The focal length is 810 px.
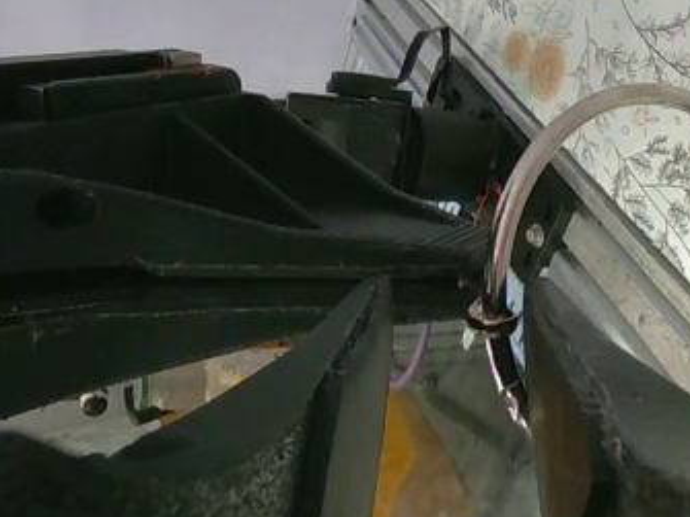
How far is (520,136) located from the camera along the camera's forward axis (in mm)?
513

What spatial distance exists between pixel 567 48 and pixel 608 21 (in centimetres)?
4.0

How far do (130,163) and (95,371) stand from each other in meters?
0.045

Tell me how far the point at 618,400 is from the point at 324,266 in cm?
8.1

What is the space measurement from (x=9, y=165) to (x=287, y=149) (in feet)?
0.195

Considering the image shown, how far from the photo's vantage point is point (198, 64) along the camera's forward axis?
0.200m

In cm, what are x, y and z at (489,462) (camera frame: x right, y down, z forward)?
(10.1, 14.1, 56.3)

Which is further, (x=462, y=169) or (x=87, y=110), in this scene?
(x=462, y=169)

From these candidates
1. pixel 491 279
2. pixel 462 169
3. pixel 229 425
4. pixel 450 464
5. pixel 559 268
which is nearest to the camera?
pixel 229 425

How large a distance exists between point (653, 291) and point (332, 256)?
300 mm

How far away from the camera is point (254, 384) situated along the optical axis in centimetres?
9.6

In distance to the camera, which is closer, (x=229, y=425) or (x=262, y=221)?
(x=229, y=425)

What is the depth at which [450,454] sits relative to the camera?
24.36 inches

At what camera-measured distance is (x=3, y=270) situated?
0.150m

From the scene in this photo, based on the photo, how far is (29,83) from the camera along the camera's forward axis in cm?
18.0

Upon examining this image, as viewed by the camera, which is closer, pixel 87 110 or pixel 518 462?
pixel 87 110

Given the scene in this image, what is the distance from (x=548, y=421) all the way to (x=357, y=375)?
24mm

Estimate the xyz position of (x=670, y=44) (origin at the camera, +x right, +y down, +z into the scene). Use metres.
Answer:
(0.168, -0.111, 0.392)

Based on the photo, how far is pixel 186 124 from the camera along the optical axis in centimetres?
18.2

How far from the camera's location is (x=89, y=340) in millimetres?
159

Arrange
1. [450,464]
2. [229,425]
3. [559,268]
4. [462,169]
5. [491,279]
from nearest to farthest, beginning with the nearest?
[229,425] → [491,279] → [559,268] → [462,169] → [450,464]

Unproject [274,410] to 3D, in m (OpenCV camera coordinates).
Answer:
(-0.007, 0.015, 0.086)

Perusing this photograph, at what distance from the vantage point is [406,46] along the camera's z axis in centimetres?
68.5
